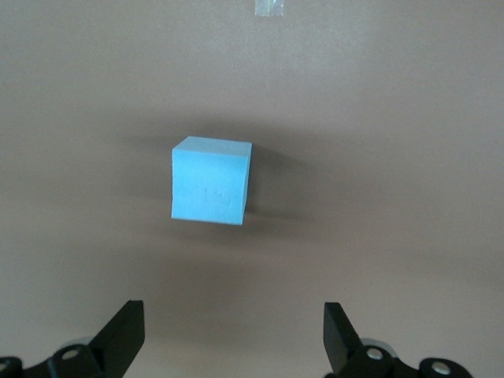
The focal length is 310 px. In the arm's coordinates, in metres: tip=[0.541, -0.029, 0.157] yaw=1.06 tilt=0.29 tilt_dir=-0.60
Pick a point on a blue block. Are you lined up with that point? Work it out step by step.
Blue block: pixel (211, 183)
Where the gripper would land: (247, 200)
Gap right in the image ≈ -0.020 m
Gap up in the image ≈ 0.046 m
Image right, in the arm's axes = (cos(yaw), sin(yaw)) = (cos(1.06), sin(1.06)) = (0.489, 0.872)
Image up, in the arm's axes = (-sin(yaw), cos(yaw)) = (-0.872, 0.489)
Move = gap right * image right + gap up * image up = -0.020 * (0.489, 0.872) + 0.046 * (-0.872, 0.489) = (-0.050, 0.005) m
Target = tip + move = (0.541, -0.029) + (-0.050, 0.005) = (0.491, -0.024) m
Length of the move = sqrt((-0.050)^2 + 0.005^2) = 0.050 m
Lined up (within 0.02 m)? 0.050 >= 0.02, so no
